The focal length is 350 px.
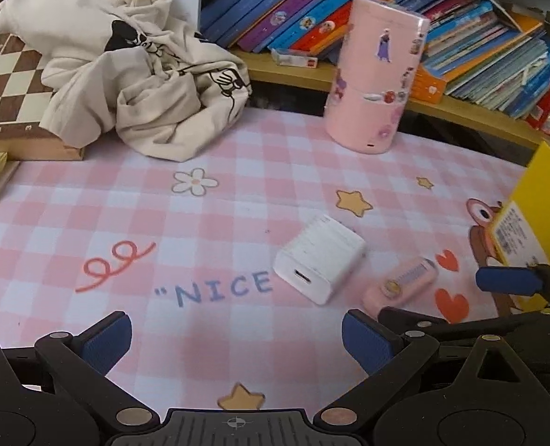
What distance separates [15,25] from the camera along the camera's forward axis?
20.1cm

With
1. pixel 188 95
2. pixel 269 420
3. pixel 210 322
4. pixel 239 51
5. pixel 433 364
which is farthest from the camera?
pixel 239 51

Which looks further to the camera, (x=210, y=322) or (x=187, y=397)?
(x=210, y=322)

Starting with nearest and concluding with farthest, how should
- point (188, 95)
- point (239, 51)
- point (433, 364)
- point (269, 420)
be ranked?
point (269, 420), point (433, 364), point (188, 95), point (239, 51)

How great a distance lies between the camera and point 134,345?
185 millimetres

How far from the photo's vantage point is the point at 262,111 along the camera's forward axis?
15.93 inches

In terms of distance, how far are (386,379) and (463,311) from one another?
0.217 metres

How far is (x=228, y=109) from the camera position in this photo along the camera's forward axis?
1.112 ft

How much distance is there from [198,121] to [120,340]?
254 millimetres

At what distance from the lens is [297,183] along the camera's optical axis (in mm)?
318

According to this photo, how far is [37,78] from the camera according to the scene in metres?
0.258

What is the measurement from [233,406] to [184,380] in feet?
0.103

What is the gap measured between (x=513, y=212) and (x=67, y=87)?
0.409 metres

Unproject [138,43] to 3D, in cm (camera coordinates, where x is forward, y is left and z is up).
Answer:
(27.4, 12.1, 16.7)

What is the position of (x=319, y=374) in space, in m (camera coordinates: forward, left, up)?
(0.195, -0.028, -0.090)

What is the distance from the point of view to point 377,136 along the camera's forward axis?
36.3 centimetres

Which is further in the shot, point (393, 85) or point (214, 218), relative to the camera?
point (393, 85)

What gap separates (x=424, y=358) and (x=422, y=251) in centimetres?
22.3

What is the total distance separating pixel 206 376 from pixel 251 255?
0.095m

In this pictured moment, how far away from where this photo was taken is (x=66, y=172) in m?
0.278

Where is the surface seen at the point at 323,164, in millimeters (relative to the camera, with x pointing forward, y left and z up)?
(349, -49, 59)

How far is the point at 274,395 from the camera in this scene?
18.1 cm

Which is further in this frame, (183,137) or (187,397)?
(183,137)
